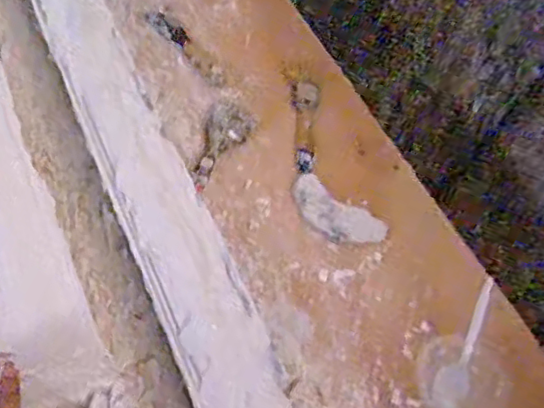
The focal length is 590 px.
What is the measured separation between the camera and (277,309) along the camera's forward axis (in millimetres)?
770

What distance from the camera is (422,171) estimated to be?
1.005 m

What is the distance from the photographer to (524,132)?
36.38 inches

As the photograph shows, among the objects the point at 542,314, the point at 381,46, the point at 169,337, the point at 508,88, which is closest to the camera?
the point at 169,337

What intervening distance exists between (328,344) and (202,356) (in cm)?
18.3

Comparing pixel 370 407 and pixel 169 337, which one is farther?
pixel 370 407

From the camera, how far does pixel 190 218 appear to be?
0.717 m

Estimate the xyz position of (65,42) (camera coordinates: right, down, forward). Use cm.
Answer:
(-30.1, -23.7, 80.8)

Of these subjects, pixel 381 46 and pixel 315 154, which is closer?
pixel 315 154

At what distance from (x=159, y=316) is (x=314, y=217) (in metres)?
0.284

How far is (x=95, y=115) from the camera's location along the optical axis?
76.0 cm

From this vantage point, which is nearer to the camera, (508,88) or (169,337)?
(169,337)

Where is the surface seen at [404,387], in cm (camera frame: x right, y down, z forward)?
(14.6, 21.4, 77.9)

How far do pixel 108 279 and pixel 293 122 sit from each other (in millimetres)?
381

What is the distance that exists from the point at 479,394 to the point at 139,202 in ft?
1.500

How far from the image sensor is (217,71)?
0.906 meters

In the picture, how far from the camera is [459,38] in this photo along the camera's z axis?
1000 millimetres

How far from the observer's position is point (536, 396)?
0.780 metres

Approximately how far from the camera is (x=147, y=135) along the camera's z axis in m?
0.754

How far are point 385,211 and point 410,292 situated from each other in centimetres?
11.8

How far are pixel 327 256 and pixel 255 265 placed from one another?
10.4 centimetres

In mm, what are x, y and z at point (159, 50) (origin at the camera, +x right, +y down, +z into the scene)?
(-175, -241, 896)

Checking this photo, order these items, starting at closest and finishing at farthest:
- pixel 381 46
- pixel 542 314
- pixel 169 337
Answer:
pixel 169 337 < pixel 542 314 < pixel 381 46
